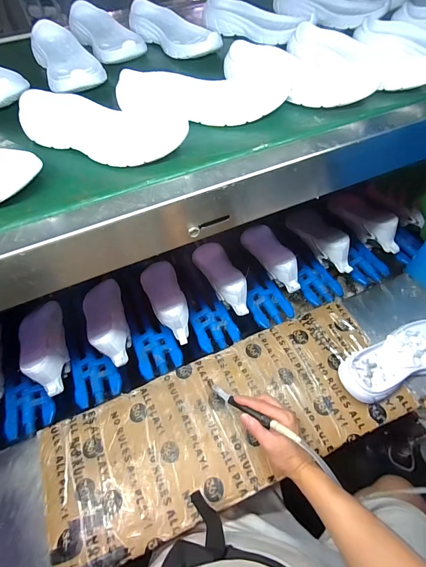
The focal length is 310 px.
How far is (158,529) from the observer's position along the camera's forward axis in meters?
0.486

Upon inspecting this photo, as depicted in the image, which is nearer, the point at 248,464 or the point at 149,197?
the point at 149,197

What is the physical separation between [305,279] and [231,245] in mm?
214

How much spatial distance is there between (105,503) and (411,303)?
72.4 cm

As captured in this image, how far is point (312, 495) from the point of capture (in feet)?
1.469

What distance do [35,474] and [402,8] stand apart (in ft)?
3.475

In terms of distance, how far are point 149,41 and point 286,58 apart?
293mm

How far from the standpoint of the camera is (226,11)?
63.2 centimetres

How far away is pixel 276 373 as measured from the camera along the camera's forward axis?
0.612 m

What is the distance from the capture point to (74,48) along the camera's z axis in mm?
568

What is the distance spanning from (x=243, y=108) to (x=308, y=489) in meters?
0.565

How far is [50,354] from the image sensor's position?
2.053 feet

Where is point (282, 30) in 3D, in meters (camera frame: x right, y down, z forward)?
(0.142, -0.514, 0.626)

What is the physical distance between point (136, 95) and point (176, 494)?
63.3 cm

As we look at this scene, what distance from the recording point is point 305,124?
0.435 metres

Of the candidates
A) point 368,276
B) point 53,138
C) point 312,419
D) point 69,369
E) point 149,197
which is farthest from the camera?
point 368,276

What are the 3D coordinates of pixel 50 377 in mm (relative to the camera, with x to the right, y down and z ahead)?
(-319, 186, 608)

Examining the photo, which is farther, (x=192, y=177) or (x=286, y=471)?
(x=286, y=471)

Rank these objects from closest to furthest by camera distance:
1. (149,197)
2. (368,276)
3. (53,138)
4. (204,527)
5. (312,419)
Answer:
(149,197) → (53,138) → (204,527) → (312,419) → (368,276)

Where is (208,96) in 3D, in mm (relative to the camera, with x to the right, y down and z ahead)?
(-7, -281, 465)

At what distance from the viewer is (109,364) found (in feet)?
2.225

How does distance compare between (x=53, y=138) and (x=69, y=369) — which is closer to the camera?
(x=53, y=138)

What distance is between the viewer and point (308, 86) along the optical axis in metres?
0.460
